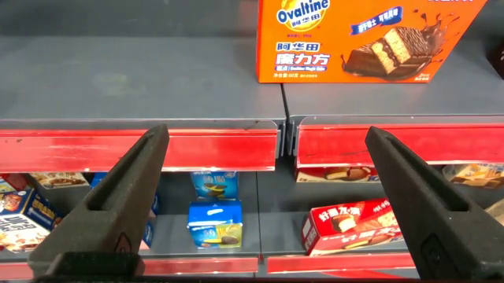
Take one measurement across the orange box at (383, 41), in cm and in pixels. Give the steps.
Real size ≈ 17.5 cm
Edges: (257, 41), (457, 41)
Size in the image = 457 - 257 = 200 px
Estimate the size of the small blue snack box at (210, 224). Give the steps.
Real size ≈ 9.7 cm
Edges: (187, 225), (242, 223)
Size in the image = √((242 - 187)² + (225 - 223)²) = 55 px
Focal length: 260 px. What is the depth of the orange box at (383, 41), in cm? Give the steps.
Distance from the camera = focal length · real size / size in the image = 260 · 17.5 / 200 = 22.8 cm
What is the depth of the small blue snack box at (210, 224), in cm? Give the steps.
Distance from the camera = focal length · real size / size in the image = 260 · 9.7 / 55 = 45.9 cm
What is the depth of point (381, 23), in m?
0.209
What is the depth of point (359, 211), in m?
0.485
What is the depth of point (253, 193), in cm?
62.4
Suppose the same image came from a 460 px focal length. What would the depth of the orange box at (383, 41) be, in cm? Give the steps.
Distance from the camera = focal length · real size / size in the image = 460 · 17.5 / 200 = 40.2 cm
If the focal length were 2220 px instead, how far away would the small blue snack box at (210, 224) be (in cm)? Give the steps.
Distance from the camera = focal length · real size / size in the image = 2220 · 9.7 / 55 = 391.5 cm
